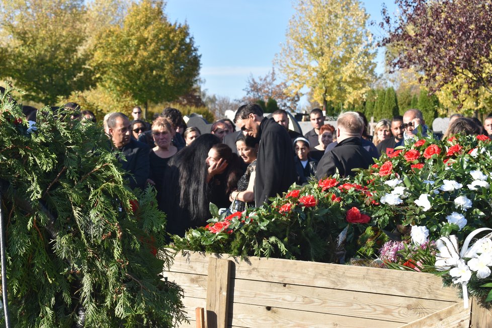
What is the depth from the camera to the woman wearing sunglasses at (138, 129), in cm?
768.0
